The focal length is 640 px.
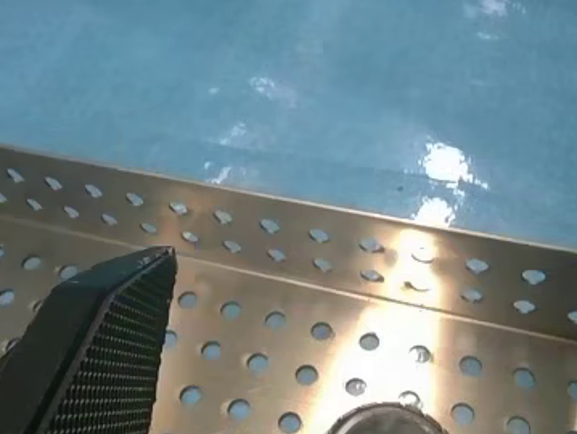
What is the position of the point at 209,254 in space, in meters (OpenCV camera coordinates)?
(-0.028, 0.014, 0.233)

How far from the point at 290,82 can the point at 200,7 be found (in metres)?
0.08

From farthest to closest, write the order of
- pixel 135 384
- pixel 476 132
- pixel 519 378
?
pixel 476 132
pixel 519 378
pixel 135 384

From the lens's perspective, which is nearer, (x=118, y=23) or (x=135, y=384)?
(x=135, y=384)

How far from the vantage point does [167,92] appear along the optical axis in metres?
0.30

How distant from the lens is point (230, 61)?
313 mm

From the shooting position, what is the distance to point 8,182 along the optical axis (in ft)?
0.77

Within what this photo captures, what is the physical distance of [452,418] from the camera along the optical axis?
19.5 centimetres

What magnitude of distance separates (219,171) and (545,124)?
0.465 feet

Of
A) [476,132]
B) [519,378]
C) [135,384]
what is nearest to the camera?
[135,384]

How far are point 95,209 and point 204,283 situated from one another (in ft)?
0.16

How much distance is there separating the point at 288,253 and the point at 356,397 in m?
0.05

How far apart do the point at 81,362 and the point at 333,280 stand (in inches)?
6.19

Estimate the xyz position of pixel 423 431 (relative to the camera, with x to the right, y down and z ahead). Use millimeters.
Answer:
(35, 56, 165)

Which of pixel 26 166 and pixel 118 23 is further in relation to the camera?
pixel 118 23

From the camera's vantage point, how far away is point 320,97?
291mm

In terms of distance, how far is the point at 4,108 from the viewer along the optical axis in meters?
0.30

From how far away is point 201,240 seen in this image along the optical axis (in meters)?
0.23

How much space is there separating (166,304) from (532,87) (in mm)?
237

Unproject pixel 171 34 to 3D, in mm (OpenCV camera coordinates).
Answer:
(-61, -96, 332)

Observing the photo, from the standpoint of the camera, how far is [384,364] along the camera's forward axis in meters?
0.21

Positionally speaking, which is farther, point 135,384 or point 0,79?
point 0,79

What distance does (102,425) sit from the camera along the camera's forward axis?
0.241 feet
